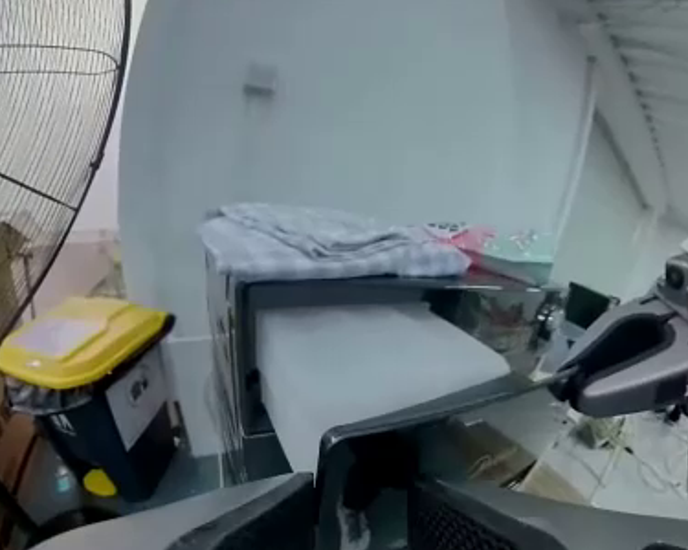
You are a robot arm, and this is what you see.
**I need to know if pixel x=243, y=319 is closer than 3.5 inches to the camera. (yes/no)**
No.

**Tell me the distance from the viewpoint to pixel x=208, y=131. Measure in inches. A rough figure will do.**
29

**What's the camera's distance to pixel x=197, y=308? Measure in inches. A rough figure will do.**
34

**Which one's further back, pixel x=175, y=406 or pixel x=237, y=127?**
pixel x=175, y=406

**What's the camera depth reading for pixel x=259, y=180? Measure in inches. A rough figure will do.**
34

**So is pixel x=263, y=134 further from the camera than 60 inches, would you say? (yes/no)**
No.

